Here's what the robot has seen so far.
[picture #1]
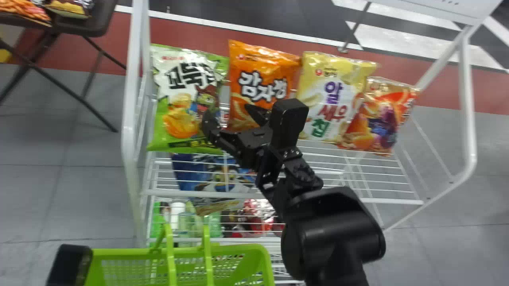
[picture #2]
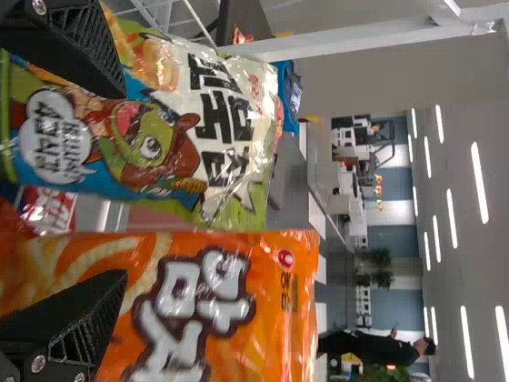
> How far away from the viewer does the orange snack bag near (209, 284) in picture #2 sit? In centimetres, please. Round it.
22 cm.
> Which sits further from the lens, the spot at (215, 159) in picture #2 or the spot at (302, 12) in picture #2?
The spot at (302, 12) in picture #2.
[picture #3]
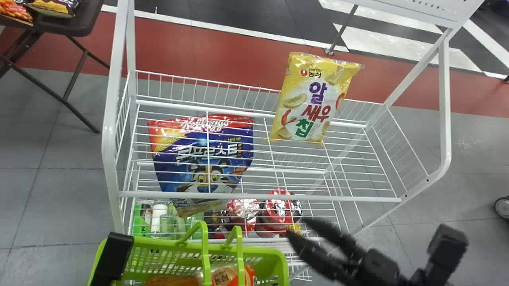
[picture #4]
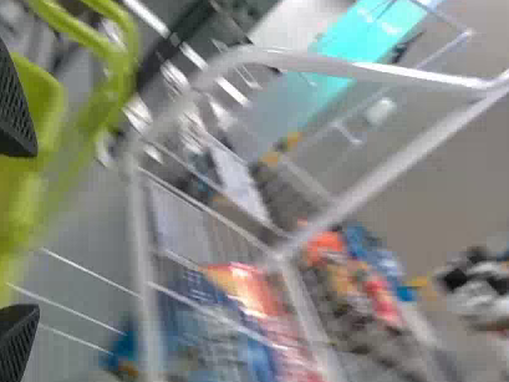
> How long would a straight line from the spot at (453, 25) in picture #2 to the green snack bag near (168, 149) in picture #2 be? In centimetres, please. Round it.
24 cm.
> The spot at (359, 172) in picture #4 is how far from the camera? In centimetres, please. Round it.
223 cm.
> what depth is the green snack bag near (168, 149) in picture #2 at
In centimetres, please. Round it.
24 cm.
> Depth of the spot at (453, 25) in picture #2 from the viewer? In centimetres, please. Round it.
28 cm.
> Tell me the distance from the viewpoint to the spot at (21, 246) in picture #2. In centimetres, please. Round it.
21 cm.
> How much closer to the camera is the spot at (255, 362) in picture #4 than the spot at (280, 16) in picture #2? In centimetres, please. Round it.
133 cm.
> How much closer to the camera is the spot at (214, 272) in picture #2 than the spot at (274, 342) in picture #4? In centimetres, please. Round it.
28 cm.
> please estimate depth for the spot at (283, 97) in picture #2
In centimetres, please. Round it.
156 cm.
